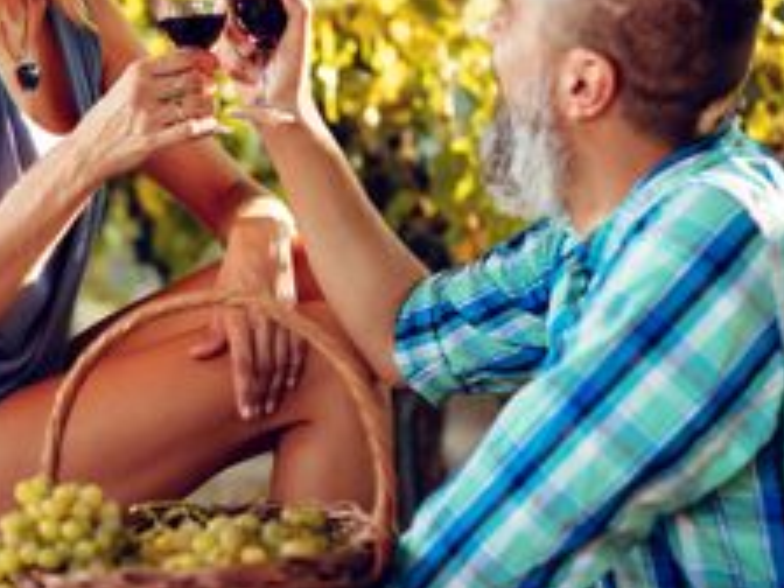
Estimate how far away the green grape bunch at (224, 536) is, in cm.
222.1
